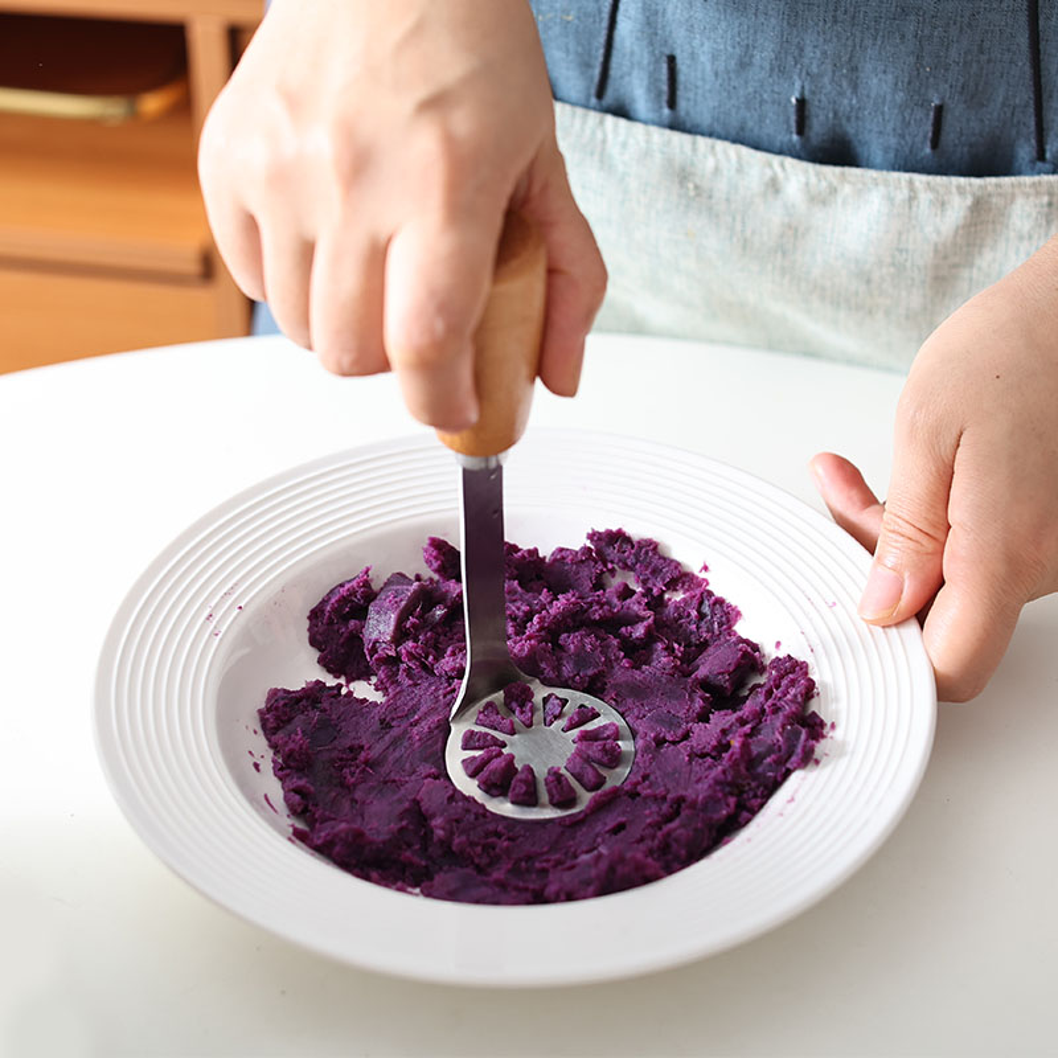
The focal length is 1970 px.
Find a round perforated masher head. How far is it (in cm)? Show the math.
Pixel: (537, 750)
Edge pixels: (446, 753), (634, 746)
Span in pixels = sqrt((634 - 446)^2 + (753 - 746)^2) = 188 px
Real span: about 6.0 cm
Depth = focal length * real span / span in pixels = 1970 * 6.0 / 188 = 62.9 cm
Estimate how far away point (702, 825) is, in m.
0.592
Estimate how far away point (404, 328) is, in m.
0.545
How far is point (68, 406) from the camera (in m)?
0.812
